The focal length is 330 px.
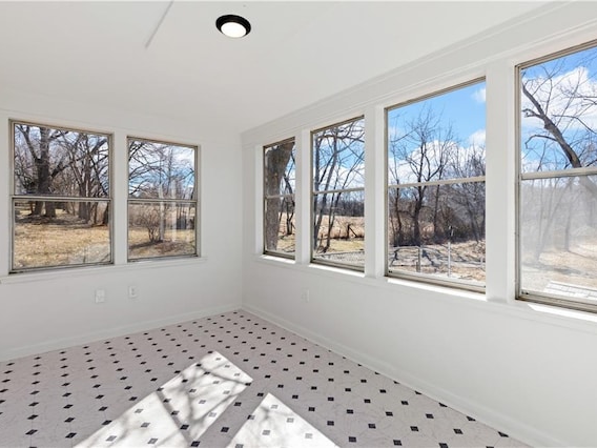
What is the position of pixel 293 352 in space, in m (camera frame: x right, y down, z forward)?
(-0.05, 1.32, 3.37)

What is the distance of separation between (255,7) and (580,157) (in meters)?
2.15

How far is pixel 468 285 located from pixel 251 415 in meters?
1.86

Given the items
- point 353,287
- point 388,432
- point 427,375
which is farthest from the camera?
point 353,287

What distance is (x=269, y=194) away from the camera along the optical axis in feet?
15.0

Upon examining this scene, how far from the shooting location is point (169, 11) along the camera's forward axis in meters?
1.97

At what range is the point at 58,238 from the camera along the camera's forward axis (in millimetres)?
3592

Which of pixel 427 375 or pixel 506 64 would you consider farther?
pixel 427 375

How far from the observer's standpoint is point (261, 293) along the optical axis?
14.8 ft

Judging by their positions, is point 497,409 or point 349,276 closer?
point 497,409

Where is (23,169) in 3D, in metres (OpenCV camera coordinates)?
(-2.82, -0.56, 3.38)

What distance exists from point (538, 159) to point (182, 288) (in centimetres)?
405

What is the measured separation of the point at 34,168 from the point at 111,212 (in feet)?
2.75

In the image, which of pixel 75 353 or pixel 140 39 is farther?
pixel 75 353

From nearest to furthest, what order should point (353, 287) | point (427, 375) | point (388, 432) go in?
point (388, 432)
point (427, 375)
point (353, 287)

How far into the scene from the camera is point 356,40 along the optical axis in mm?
2282

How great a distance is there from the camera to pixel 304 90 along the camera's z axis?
321cm

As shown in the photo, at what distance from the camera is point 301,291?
153 inches

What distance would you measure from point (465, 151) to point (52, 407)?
11.9ft

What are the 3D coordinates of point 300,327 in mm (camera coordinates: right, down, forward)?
(20, 1224, 3877)

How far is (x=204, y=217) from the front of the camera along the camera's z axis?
456 centimetres

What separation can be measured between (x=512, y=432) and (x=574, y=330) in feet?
2.59

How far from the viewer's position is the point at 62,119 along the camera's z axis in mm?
3503
